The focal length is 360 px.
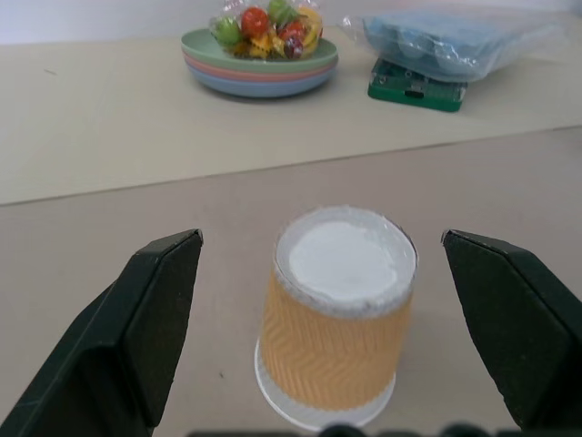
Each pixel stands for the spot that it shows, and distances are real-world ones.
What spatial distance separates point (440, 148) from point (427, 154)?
0.018m

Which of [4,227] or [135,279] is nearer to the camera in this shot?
[135,279]

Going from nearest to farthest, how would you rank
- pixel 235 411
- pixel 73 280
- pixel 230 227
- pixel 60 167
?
pixel 235 411 < pixel 73 280 < pixel 230 227 < pixel 60 167

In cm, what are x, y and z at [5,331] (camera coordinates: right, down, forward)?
(-15.2, 5.9, 18.6)

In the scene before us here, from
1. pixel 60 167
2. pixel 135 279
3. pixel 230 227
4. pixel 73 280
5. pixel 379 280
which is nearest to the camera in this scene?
pixel 135 279

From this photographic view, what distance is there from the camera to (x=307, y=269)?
0.402 feet

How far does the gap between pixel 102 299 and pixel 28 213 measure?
248mm

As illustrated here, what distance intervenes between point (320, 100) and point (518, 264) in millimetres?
368

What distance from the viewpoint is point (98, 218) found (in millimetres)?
254

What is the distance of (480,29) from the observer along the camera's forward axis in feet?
1.397

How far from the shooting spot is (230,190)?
0.927 ft

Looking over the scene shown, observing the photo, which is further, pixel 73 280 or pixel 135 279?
pixel 73 280

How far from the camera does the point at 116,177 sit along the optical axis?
292mm

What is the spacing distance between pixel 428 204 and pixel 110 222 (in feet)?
0.774

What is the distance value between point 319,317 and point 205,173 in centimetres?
21.0

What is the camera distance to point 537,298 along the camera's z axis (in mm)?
66

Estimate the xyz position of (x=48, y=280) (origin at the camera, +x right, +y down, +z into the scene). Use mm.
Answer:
(-146, 37, 211)

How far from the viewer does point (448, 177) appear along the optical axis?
30.5 centimetres

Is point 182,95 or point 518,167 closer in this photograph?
point 518,167

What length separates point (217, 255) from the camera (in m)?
0.231

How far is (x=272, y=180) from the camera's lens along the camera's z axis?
0.295 meters

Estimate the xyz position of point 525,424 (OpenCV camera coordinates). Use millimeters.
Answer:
(44, 39, 66)

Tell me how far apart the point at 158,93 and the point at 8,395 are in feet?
1.118
